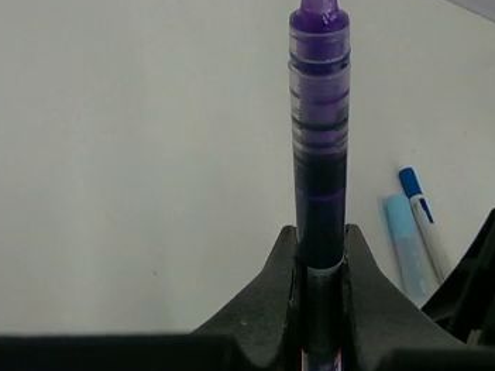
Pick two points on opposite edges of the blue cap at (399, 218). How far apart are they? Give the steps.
True size ≈ 4.2 cm
Endpoints: (392, 195), (405, 237)
Size in the image = sqrt((405 - 392)^2 + (237 - 195)^2) = 44 px
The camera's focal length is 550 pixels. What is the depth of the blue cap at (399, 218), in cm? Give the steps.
Depth = focal length * true size / size in the image = 550 * 4.2 / 44 = 52.5 cm
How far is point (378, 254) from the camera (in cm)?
49.2
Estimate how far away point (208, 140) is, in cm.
44.3
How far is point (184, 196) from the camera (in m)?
0.402
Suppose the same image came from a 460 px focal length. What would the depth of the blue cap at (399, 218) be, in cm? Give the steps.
Depth = focal length * true size / size in the image = 460 * 4.2 / 44 = 43.9 cm
